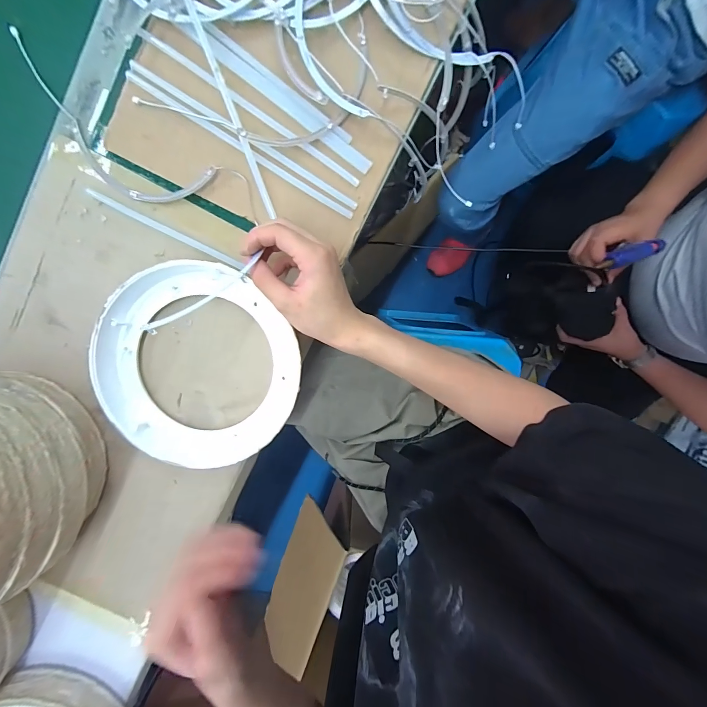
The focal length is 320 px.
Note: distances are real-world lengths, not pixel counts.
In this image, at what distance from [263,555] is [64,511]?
0.99m

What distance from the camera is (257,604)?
1083mm

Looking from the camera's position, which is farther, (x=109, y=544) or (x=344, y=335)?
(x=109, y=544)

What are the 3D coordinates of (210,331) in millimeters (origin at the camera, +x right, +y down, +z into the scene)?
(-165, -25, 372)

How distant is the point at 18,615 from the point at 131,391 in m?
0.32

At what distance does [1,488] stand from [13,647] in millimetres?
301

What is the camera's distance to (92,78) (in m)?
0.34

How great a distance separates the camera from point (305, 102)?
32.9cm

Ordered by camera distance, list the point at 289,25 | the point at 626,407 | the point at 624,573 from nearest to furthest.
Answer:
the point at 624,573 → the point at 289,25 → the point at 626,407

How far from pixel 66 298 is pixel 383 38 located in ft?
1.44

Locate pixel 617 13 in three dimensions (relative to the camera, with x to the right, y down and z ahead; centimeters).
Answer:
(41.2, -52.9, 50.4)

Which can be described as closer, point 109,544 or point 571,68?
point 109,544

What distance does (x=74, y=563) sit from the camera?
0.40m

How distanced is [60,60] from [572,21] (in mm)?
728

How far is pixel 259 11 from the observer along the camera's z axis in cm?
32.1

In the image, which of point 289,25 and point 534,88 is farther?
point 534,88

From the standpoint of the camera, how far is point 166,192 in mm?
342

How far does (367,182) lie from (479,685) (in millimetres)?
415

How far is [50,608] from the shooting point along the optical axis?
422 mm

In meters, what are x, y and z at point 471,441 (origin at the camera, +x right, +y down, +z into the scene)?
(0.140, 0.104, 0.384)

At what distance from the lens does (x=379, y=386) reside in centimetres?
43.3

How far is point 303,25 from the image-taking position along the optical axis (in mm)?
314

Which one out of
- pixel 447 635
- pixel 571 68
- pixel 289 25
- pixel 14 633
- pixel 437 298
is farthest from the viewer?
pixel 437 298
